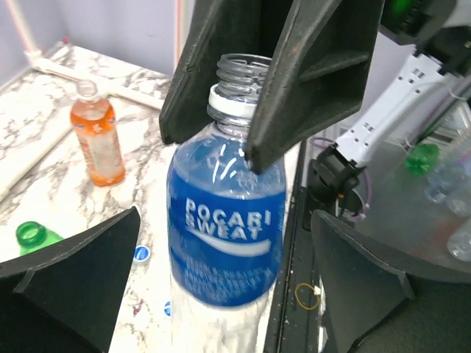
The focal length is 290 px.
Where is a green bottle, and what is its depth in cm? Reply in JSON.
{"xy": [34, 237], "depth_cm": 34.0}
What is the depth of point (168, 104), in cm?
11.1
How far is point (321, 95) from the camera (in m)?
0.135
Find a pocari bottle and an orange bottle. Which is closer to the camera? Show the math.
Pocari bottle: at (226, 209), depth ≈ 10.7 cm
Orange bottle: at (92, 114), depth ≈ 43.2 cm
Comparison: 10.7 < 43.2
Closer to the camera: pocari bottle
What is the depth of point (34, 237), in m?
0.340
